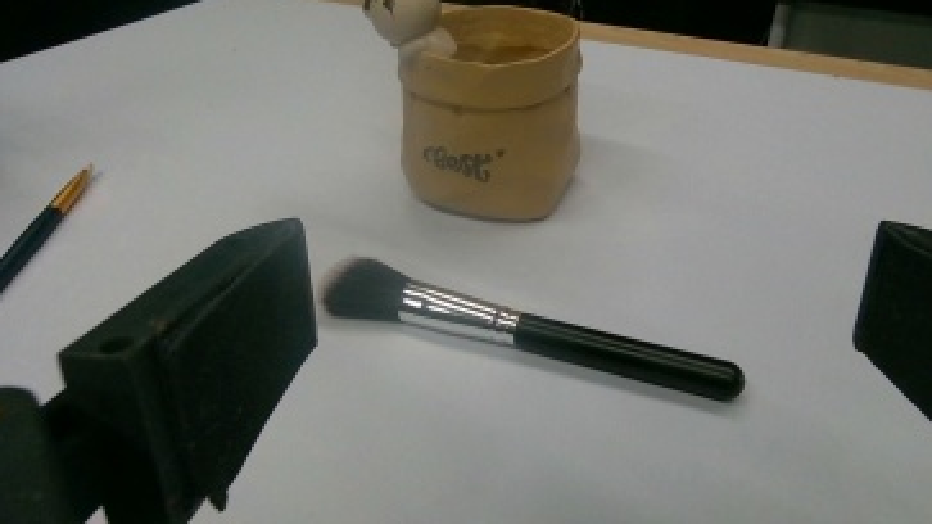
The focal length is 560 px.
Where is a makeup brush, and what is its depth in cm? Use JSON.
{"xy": [530, 330], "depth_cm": 18.8}
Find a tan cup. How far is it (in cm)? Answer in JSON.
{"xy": [491, 111], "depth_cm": 21.8}
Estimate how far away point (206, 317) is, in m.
0.06
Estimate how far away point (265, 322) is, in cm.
7.3
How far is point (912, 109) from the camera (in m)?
0.33
